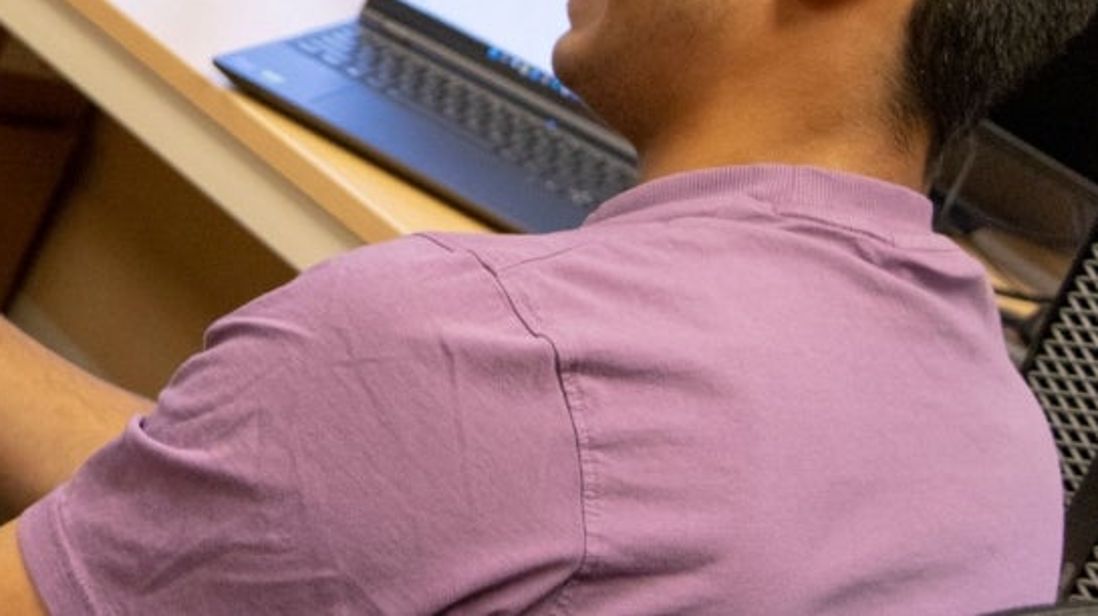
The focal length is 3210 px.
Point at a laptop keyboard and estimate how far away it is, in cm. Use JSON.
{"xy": [476, 113], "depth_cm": 191.7}
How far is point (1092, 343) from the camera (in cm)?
150.7
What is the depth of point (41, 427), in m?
1.666
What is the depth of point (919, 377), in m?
1.292
